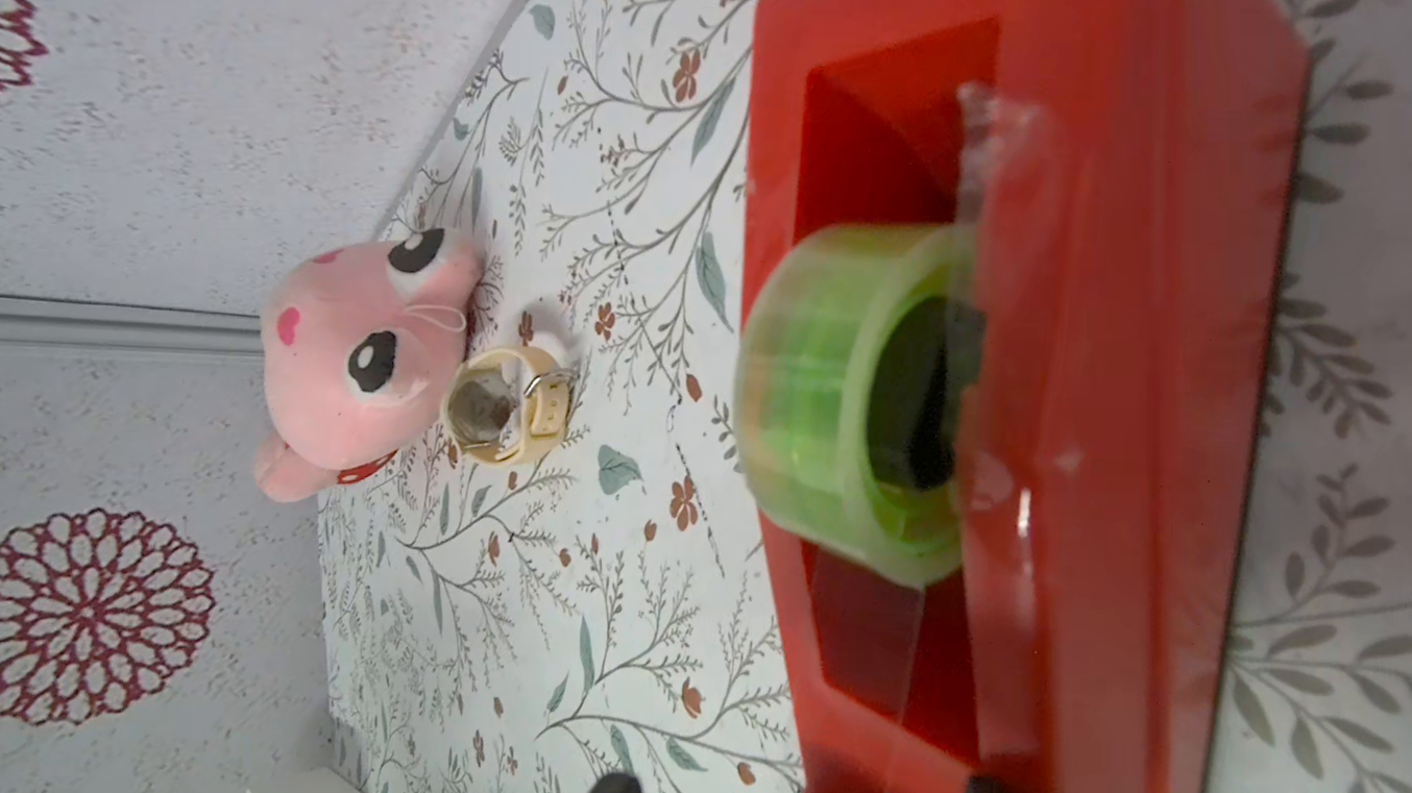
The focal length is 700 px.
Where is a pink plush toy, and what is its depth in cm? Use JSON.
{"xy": [364, 314], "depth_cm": 32.8}
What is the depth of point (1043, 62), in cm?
7.0
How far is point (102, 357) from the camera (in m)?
0.65
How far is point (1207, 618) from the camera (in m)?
0.11
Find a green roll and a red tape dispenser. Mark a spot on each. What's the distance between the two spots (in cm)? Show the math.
Green roll: at (844, 336), depth ≈ 7.5 cm
Red tape dispenser: at (1011, 257), depth ≈ 7.3 cm
Gap in the image plane ≈ 1.9 cm
Depth gap = 7.5 − 7.3 = 0.2 cm
Straight-line distance = √(gap in the image plane² + depth gap²) = √(1.9² + 0.2²) = 1.9 cm
